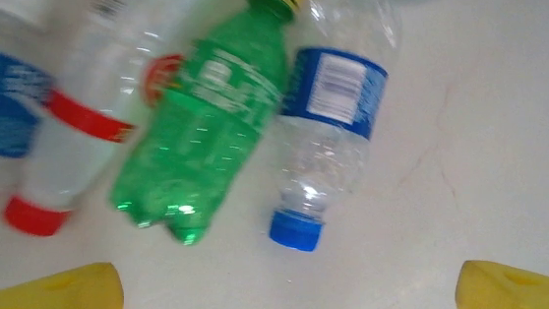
Input: Please say which is closer to the gripper's fingertips: the green bottle at column 216, row 108 or the red cap at column 29, row 217.
Output: The green bottle
Input: To get to the red cap at column 29, row 217, must the white bottle at column 350, row 26 move right or left in the picture?
Output: Left
Input: To open up space between the gripper and the blue barcode label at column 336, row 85, which way should the gripper move sideways?
Output: Left
Input: In this photo, which way must the blue cap at column 295, row 229 travel vertically to reach the blue barcode label: up or down?
Output: Up
Input: Which way across the photo must the red cap at column 29, row 217 be dragged so that it reaches the blue cap at column 295, row 229? Answer right or left.
Output: Right
Input: Which way, up or down in the image, would the red cap at column 29, row 217 have to slide to end up at the white bottle at column 350, row 26?
Output: Up
